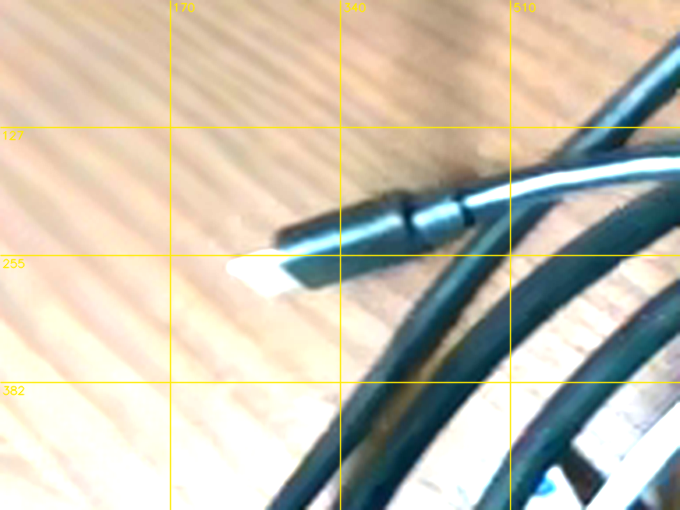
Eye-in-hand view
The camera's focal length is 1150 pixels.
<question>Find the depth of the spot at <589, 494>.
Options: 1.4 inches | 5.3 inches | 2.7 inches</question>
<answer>5.3 inches</answer>
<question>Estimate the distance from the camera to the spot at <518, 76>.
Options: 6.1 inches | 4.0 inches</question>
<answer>6.1 inches</answer>
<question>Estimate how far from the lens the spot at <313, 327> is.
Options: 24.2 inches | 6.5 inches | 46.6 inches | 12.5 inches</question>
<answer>6.5 inches</answer>
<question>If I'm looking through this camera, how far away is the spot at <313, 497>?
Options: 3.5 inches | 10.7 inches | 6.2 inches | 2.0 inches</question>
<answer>6.2 inches</answer>
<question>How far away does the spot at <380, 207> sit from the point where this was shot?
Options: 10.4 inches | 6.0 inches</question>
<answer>6.0 inches</answer>
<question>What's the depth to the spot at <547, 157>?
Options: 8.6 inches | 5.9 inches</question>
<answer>5.9 inches</answer>
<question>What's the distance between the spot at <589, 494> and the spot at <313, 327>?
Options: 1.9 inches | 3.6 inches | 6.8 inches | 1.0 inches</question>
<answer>1.9 inches</answer>
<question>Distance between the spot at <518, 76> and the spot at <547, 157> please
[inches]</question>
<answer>0.5 inches</answer>
